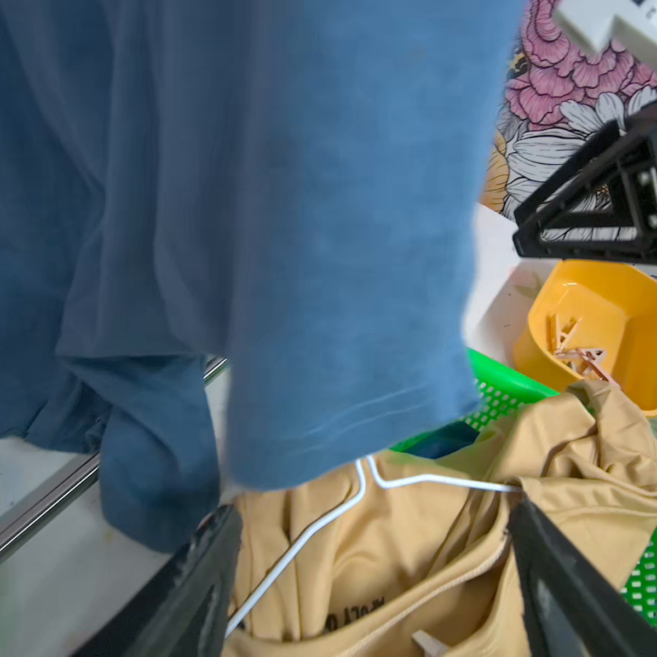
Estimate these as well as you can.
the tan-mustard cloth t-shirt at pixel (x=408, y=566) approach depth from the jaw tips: 7.2 centimetres
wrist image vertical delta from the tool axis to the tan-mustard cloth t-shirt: 13.7 centimetres down
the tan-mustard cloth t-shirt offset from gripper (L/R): 1.7 centimetres to the right
